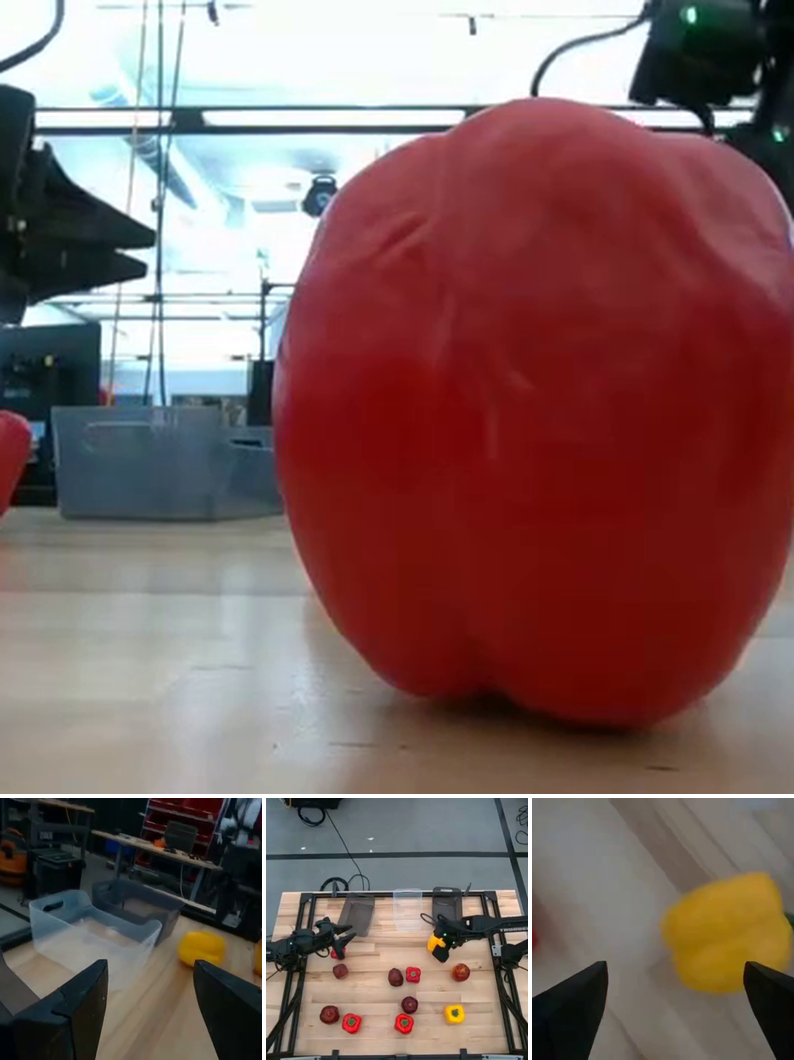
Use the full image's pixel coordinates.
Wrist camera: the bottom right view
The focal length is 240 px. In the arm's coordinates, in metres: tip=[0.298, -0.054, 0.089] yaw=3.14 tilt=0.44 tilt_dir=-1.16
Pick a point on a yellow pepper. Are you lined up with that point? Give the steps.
Yellow pepper: at (727, 933)
Where the gripper would land: (686, 962)
Error right in the picture: about 0.025 m
Error up in the picture: about 0.019 m
Picture right, in the arm's axes = (cos(yaw), sin(yaw)) = (cos(3.14), sin(3.14)) = (-1.000, 0.002)
Picture up, in the arm's axes = (-sin(yaw), cos(yaw)) = (-0.002, -1.000)
Move = error right * picture right + error up * picture up = 0.025 * (-1.000, 0.002) + 0.019 * (-0.002, -1.000) = (-0.025, -0.019) m
Target = tip + move = (0.298, -0.054) + (-0.025, -0.019) = (0.273, -0.073) m
Length of the move = sqrt((-0.025)^2 + (-0.019)^2) = 0.031 m
Lined up (within 0.02 m)? 0.031 >= 0.02, so no
